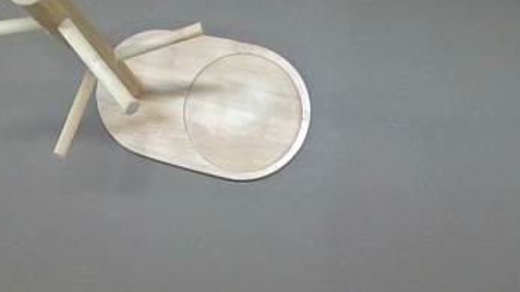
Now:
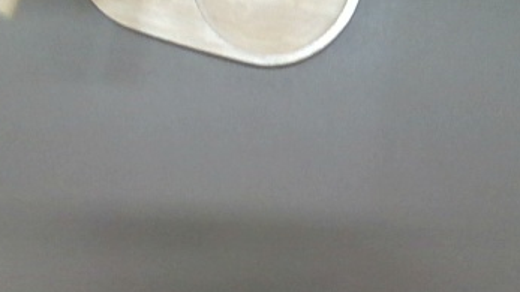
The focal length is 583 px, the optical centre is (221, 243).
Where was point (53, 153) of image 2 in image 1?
[78, 246]
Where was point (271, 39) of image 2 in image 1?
[244, 161]
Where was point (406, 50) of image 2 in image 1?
[344, 167]
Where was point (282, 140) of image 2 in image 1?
[254, 234]
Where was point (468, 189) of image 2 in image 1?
[398, 270]
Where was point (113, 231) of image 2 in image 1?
out of view
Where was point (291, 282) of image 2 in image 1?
out of view
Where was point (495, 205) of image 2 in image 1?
[420, 282]
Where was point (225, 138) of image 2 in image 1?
[211, 234]
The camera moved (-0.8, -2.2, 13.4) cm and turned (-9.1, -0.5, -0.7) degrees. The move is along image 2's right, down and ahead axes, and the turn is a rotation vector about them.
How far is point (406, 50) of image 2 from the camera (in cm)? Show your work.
In image 1: (344, 167)
Lens distortion: small
Corrected for the turn = (344, 167) rotated by (9.1, 0.5, 0.7) degrees = (355, 71)
Parallax in x = 355 - 406 = -51 px
Pixels from centre = 355 - 221 = 134 px
Depth = (focal length · move right - pixels from centre · move ahead) / parallax = (583 · (-0.8) - 134 · 13.4) / (-51) = (-466.4 - 1795.6) / (-51) = -2262 / (-51) = 44.4 cm
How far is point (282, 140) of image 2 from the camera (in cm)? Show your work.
In image 1: (254, 234)
Lens distortion: small
Corrected for the turn = (254, 234) rotated by (9.1, 0.5, 0.7) degrees = (260, 141)
Parallax in x = 260 - 282 = -22 px
Pixels from centre = 260 - 221 = 39 px
Depth = (focal length · move right - pixels from centre · move ahead) / parallax = (583 · (-0.8) - 39 · 13.4) / (-22) = (-466.4 - 522.6) / (-22) = -989 / (-22) = 45.0 cm
